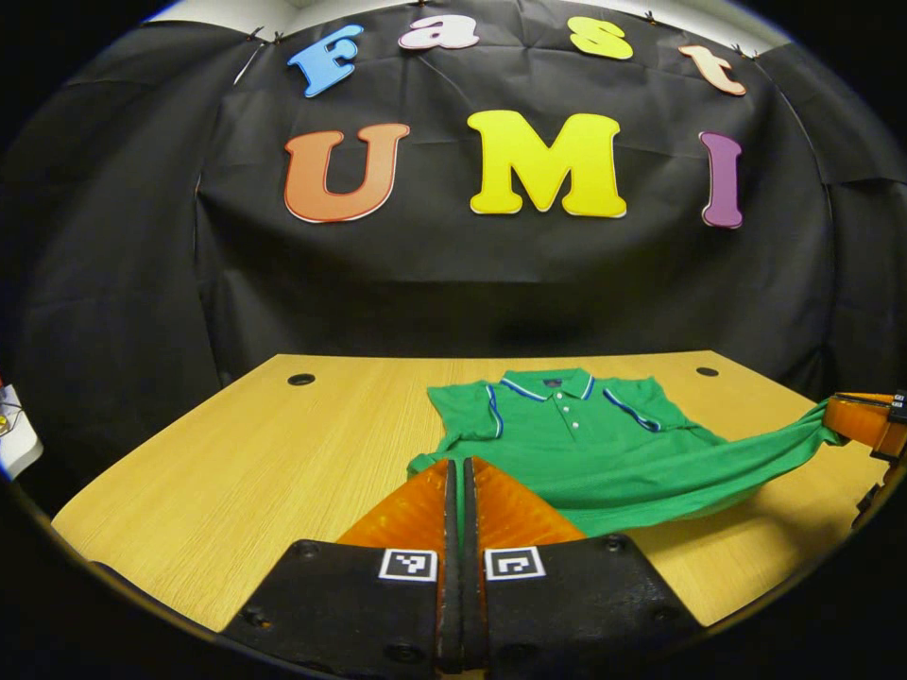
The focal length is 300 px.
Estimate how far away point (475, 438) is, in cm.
36.8
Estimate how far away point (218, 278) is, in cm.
61.2
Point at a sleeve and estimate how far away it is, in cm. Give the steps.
Location: (464, 402)
Edges: (442, 418), (495, 409)
Size in the image = sqrt((495 - 442)**2 + (418 - 409)**2) = 54 px
True size ~ 8.1 cm
Depth = focal length * true size / size in the image = 300 * 8.1 / 54 = 45.0 cm
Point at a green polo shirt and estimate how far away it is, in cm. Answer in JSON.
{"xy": [590, 437], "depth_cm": 34.7}
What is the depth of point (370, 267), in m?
0.634
